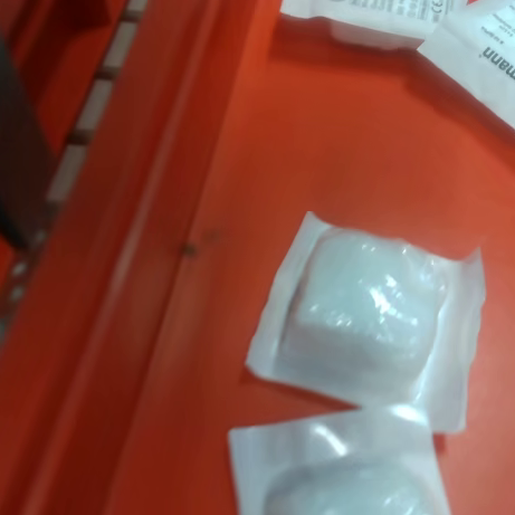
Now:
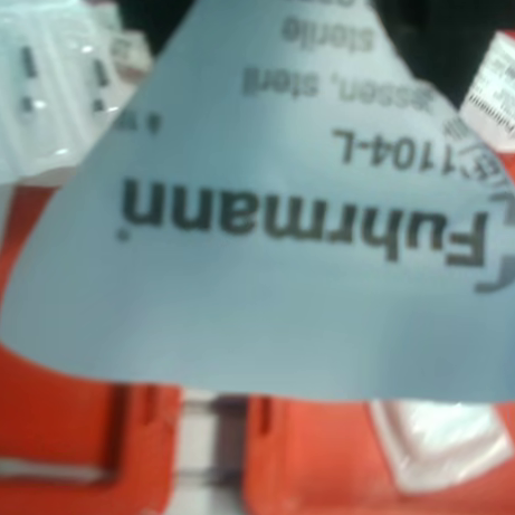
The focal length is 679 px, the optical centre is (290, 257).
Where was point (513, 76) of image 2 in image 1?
out of view
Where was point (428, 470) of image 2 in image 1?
out of view
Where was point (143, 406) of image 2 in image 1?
out of view
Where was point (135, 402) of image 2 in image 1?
out of view
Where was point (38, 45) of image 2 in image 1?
out of view
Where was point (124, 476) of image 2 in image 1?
out of view
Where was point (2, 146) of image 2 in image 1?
out of view
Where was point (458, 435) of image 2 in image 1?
out of view
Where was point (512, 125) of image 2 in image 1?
out of view
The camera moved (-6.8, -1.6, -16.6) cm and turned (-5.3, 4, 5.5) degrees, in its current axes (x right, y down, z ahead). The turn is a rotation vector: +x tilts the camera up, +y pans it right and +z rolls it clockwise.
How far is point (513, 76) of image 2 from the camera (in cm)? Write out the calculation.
Match in image 1: out of view, so can't triangulate
Depth: about 47.2 cm
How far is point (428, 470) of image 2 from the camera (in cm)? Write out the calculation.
Match in image 1: out of view, so can't triangulate
Depth: about 38.2 cm
